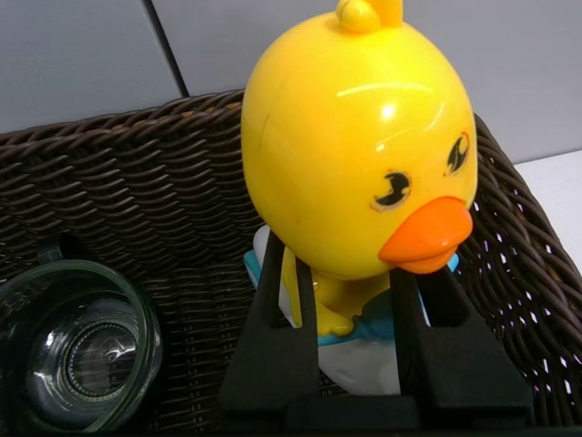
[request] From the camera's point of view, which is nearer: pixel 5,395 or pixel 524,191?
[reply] pixel 524,191
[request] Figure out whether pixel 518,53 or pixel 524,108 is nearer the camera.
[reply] pixel 518,53
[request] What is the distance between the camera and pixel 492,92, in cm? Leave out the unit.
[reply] 22.6
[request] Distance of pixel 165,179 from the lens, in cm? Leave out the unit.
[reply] 20.8
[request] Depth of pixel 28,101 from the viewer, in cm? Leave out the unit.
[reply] 18.2
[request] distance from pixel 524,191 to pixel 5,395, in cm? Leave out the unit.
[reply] 23.7
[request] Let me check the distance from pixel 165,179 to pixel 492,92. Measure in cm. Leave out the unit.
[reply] 19.4
